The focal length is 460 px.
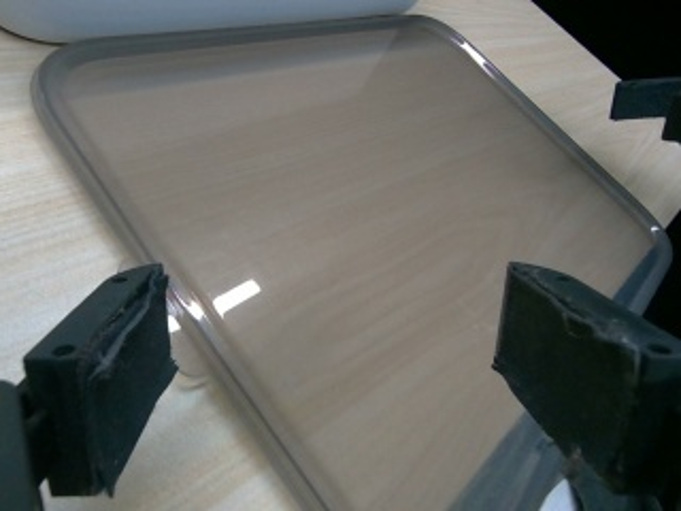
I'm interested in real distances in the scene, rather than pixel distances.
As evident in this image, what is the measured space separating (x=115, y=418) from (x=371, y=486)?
0.098 m

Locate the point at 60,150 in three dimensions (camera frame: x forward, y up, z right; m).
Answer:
(0.155, 0.037, -0.099)

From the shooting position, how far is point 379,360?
172 mm

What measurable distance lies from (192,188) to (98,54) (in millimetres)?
75

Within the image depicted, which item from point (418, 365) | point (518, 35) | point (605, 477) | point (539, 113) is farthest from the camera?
point (518, 35)

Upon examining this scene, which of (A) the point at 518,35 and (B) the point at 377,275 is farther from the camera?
(A) the point at 518,35

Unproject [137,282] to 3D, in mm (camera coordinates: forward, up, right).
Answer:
(83, -5, -38)

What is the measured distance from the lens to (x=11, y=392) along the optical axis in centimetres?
5.9

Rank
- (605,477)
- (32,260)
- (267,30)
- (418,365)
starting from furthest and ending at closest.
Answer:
(267,30) → (418,365) → (32,260) → (605,477)

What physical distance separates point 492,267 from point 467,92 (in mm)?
158

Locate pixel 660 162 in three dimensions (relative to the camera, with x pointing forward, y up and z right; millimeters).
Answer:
(446, 84, 290)

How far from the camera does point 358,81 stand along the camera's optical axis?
27.5 centimetres

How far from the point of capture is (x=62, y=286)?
13.1 cm

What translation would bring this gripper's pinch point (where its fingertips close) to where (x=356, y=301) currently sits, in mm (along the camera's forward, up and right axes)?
(68, -10, 7)

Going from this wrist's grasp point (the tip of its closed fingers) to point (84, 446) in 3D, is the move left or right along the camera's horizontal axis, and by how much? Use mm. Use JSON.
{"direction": "left", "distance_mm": 35}

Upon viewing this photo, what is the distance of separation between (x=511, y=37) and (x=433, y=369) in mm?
393

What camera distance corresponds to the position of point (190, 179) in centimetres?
17.5

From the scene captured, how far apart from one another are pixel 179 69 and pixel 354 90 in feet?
0.335

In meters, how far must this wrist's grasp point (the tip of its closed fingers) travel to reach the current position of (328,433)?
0.059

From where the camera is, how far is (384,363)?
0.172 metres

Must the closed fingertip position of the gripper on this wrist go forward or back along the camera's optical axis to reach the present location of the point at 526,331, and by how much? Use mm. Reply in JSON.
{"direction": "back", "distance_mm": 24}

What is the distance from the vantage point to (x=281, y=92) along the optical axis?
0.233m

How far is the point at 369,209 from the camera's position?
0.215 meters

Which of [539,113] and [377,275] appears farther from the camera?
[539,113]

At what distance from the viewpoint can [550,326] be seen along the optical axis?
3.28 inches

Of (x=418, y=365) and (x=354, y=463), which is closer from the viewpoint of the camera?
(x=354, y=463)
